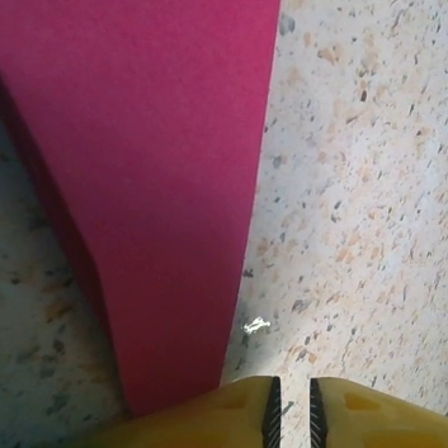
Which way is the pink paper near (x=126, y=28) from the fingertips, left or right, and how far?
Left: 1.8 cm
